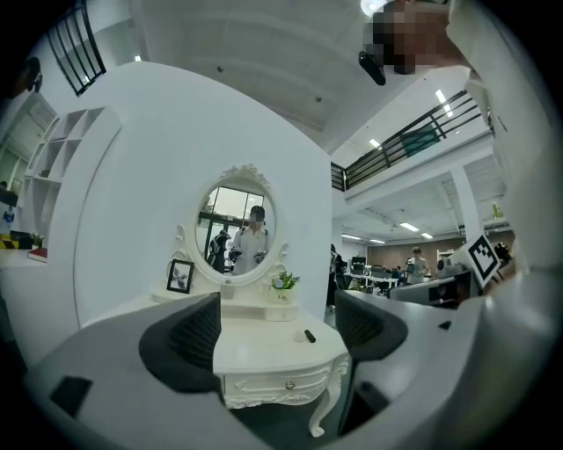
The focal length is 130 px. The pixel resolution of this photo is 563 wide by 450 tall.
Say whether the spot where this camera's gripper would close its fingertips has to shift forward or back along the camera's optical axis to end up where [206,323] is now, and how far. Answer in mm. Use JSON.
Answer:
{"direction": "back", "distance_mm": 52}

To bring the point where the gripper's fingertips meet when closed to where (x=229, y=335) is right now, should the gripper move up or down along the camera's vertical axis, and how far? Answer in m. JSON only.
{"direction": "down", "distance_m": 0.365}

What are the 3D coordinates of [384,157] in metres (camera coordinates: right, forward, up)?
(2.606, 2.646, 1.735)

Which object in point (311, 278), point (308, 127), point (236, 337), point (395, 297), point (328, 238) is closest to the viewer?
point (395, 297)

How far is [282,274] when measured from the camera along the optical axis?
692mm

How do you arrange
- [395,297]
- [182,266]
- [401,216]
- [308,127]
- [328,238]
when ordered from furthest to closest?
1. [308,127]
2. [401,216]
3. [328,238]
4. [182,266]
5. [395,297]

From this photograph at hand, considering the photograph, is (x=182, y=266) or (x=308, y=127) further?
(x=308, y=127)

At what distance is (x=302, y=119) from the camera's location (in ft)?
14.253

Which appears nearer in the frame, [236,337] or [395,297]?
[395,297]

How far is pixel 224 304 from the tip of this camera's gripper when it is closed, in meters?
0.572

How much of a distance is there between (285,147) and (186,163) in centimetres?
74.5

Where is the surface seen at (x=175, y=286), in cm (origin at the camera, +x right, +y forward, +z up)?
(-50.5, 49.7, -28.7)

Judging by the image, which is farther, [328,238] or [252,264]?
[328,238]

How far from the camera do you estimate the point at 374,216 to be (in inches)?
157.41

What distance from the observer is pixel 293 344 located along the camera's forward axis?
0.407 metres

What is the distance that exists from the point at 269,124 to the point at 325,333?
59.91 inches

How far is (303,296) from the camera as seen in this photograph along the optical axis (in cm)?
80.9

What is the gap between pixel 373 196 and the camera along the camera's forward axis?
2684mm

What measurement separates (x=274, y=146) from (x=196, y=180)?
631 millimetres

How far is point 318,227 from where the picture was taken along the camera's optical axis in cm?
96.8

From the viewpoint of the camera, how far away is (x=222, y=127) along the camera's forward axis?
82.0cm

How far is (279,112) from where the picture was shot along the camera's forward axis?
4.111 meters

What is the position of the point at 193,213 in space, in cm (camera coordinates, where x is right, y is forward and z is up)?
(-48.2, 64.0, 7.0)

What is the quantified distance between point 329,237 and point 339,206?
2.885 metres

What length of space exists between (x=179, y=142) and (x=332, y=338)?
1406 millimetres

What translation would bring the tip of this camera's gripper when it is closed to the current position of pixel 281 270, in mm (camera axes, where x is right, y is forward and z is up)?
(-14, 650, -210)

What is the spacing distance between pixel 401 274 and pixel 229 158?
679.6cm
